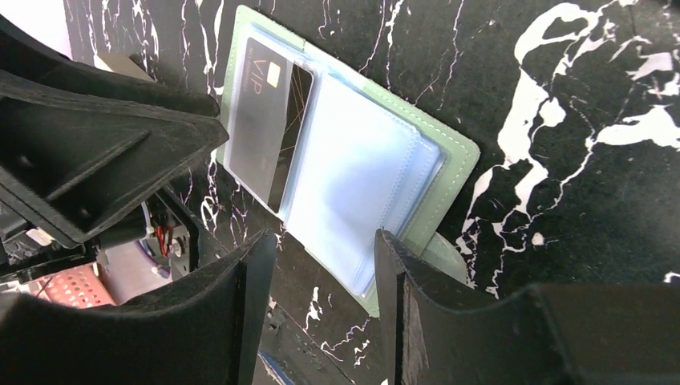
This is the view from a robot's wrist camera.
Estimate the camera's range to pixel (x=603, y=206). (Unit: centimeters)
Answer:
10.6cm.
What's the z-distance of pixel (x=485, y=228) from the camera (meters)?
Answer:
0.134m.
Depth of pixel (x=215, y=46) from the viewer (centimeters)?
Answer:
23.0cm.
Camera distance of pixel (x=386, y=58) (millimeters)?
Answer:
145mm.
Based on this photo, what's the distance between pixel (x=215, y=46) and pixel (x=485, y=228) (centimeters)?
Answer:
20.3cm.
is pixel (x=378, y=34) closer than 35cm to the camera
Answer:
Yes.
